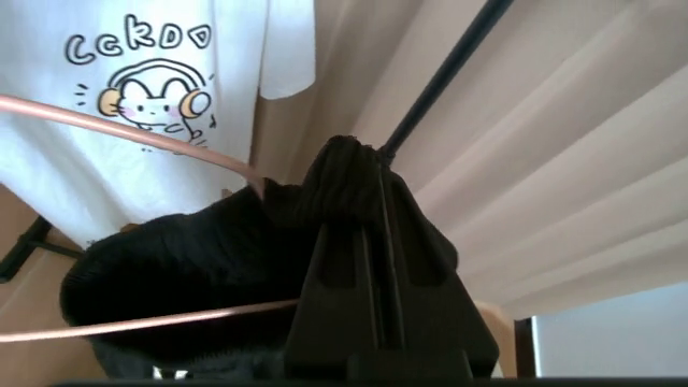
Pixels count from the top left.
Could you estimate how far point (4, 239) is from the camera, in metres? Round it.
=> ~0.99 metres
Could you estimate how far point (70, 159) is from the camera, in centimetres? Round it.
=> ~53 centimetres
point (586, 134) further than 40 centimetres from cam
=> yes
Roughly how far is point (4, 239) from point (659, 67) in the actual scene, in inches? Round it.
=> ~61 inches
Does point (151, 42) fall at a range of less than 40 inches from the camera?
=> yes
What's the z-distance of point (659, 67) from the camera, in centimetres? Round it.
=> ~48 centimetres
